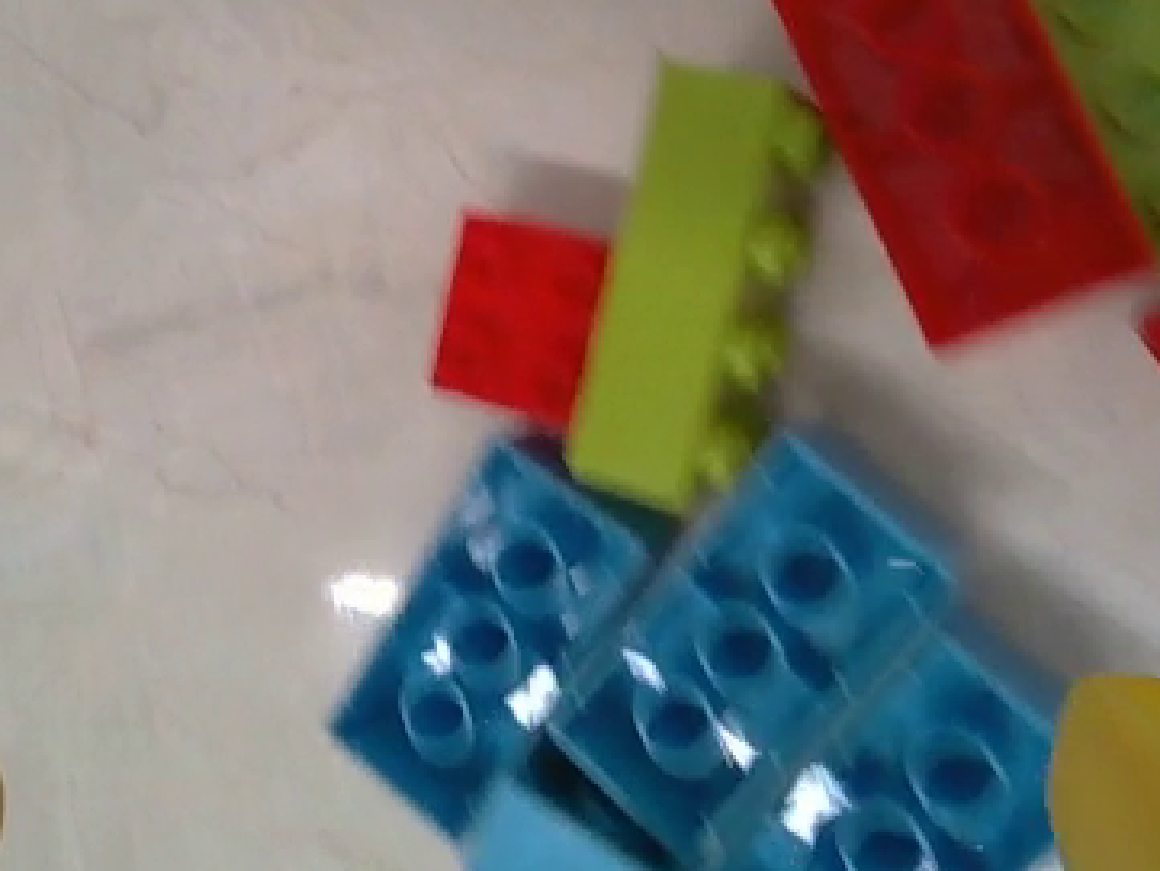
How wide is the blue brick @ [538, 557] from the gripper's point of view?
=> Approx. 28 mm.
